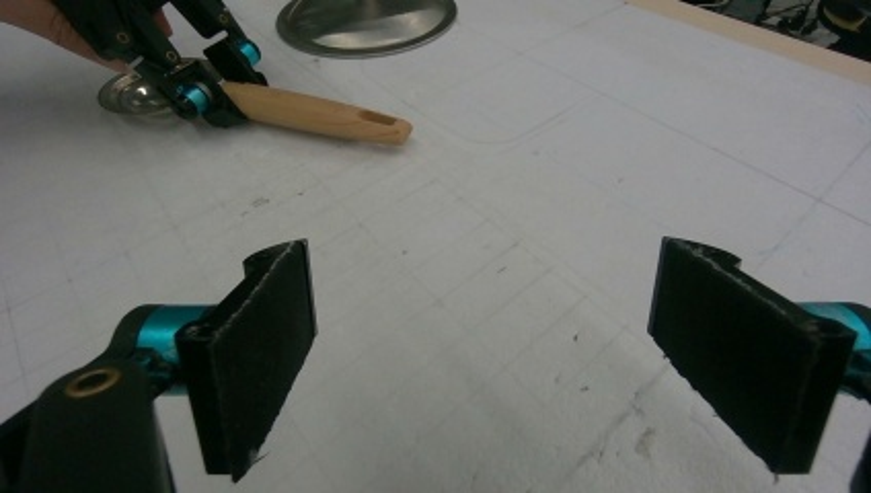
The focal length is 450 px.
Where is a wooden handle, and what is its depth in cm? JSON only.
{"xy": [286, 107], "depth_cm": 25.5}
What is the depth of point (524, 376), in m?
0.16
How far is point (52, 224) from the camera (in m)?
0.22
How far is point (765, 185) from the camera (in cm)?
22.4
